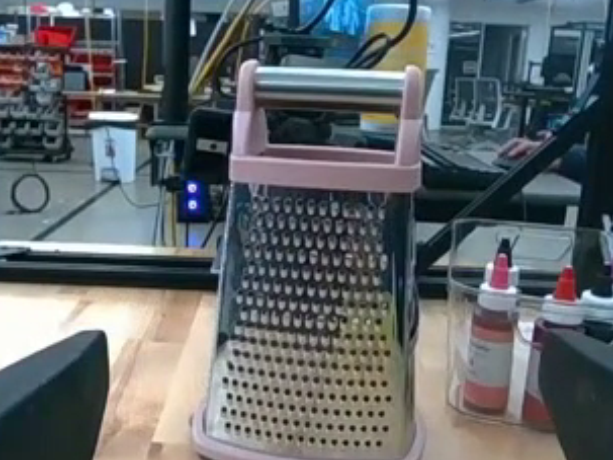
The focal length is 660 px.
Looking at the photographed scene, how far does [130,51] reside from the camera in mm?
5016

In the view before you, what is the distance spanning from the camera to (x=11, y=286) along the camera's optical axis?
744mm

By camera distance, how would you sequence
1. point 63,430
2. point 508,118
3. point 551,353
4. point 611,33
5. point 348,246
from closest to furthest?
point 63,430
point 551,353
point 348,246
point 611,33
point 508,118

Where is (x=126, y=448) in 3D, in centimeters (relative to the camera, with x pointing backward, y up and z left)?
(-44.1, -15.0, 12.4)

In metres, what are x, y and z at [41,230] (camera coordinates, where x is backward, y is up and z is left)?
(-4.000, -0.001, 1.658)

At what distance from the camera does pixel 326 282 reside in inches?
15.23

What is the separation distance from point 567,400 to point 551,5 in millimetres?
4745

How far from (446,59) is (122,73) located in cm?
241.8

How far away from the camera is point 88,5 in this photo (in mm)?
4879

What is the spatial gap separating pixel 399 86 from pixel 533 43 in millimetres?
4401

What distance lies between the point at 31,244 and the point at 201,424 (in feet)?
1.762

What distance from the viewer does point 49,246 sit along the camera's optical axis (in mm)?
872

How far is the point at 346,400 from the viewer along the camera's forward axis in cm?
39.7

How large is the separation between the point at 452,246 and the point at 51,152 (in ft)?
16.837

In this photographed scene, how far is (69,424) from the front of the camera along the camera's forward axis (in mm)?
87

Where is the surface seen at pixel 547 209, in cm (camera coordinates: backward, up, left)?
(-102.8, 3.1, -36.9)

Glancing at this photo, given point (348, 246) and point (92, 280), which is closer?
point (348, 246)

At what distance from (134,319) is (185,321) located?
53 mm

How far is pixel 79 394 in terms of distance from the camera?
90 mm

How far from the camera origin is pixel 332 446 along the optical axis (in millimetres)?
401

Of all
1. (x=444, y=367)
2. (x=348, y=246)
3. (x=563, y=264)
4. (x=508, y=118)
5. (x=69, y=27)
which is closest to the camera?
(x=348, y=246)

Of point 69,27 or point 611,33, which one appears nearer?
point 611,33

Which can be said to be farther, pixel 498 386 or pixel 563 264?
pixel 563 264
